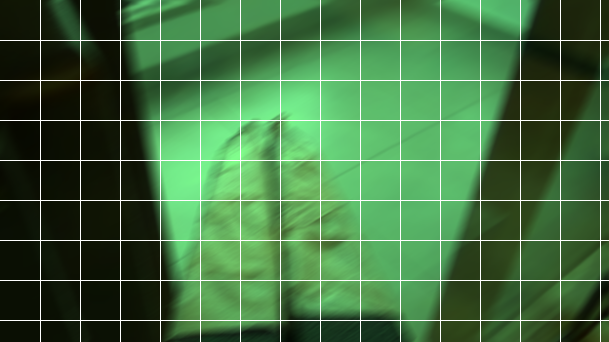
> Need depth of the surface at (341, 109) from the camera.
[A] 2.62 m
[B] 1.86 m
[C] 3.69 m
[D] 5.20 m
[B] 1.86 m
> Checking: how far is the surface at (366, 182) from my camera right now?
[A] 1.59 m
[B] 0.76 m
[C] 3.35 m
[A] 1.59 m
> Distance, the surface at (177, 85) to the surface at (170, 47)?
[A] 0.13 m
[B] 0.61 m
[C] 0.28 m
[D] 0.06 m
[A] 0.13 m
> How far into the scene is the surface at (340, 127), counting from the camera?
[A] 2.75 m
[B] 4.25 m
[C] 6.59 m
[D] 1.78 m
[D] 1.78 m
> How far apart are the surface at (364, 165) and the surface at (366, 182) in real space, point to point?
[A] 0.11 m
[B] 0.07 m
[B] 0.07 m
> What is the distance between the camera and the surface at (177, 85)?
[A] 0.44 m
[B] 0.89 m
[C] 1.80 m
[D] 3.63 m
[C] 1.80 m
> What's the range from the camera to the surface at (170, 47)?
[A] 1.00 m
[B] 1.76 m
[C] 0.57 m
[B] 1.76 m
